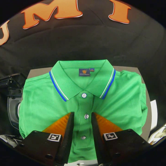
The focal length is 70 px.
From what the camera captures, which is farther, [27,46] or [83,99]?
[27,46]

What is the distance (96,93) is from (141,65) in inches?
37.30

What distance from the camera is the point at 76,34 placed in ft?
1.329

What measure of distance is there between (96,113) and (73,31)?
53.1 centimetres

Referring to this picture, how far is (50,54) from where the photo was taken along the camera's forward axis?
1.773 ft

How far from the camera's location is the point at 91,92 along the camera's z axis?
0.156 meters

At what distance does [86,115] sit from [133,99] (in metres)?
0.115

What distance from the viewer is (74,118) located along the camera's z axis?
0.422 feet

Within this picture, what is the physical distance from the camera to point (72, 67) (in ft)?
0.653

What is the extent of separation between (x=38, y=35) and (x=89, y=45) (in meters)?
0.396

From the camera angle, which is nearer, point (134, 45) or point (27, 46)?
point (27, 46)

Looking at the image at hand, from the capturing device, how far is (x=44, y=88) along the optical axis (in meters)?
0.172

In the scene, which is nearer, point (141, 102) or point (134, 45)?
point (141, 102)

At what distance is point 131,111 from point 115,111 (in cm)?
4.5

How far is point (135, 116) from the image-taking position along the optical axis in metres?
0.118

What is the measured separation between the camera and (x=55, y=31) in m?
0.354

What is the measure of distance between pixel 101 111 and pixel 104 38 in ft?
1.813

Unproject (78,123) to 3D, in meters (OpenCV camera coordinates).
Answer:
(-0.009, 0.089, 0.122)

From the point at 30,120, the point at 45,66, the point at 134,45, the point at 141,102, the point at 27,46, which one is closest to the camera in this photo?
the point at 30,120

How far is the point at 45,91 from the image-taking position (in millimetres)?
166

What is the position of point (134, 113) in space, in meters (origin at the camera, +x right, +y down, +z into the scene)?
(0.115, 0.077, 0.123)

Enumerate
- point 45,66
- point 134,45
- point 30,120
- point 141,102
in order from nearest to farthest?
point 30,120 < point 141,102 < point 134,45 < point 45,66

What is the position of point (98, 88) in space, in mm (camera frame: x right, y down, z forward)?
(33, 13, 160)
